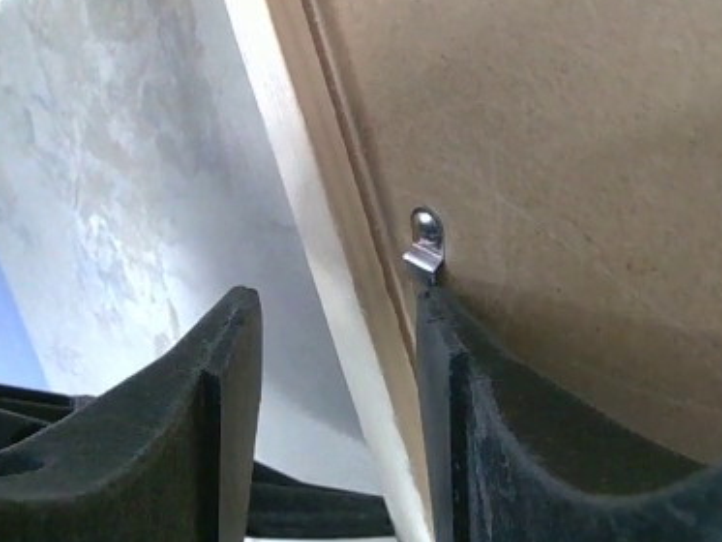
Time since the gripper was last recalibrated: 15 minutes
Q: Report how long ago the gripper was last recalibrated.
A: 15 minutes
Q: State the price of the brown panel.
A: Can't tell from the photo
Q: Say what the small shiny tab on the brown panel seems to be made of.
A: Metal
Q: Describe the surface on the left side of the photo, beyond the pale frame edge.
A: A mottled, whitish-grey surface
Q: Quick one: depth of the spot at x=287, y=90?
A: About 5.9 in.
